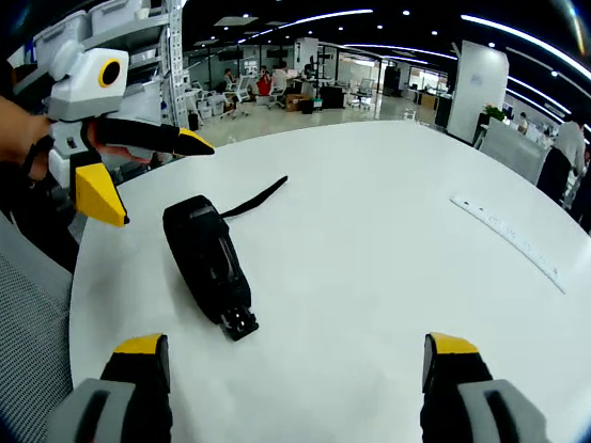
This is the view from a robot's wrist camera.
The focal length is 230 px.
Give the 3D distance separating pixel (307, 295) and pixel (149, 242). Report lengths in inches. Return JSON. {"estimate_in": 8}
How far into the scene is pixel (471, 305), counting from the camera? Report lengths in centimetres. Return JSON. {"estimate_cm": 17}
